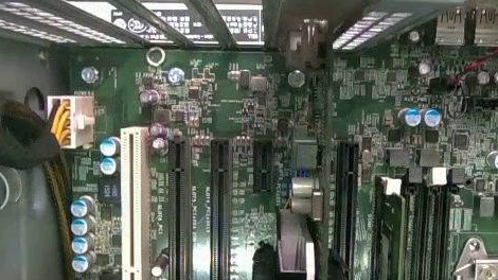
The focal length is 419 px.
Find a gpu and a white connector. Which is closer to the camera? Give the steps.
Gpu: pixel (296, 240), depth ≈ 13.6 cm
White connector: pixel (130, 219), depth ≈ 19.6 cm
Compare the depths: 13.6 < 19.6
Closer to the camera: gpu
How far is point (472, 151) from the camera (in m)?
0.208
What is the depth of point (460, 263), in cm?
21.1
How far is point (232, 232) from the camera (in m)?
0.209
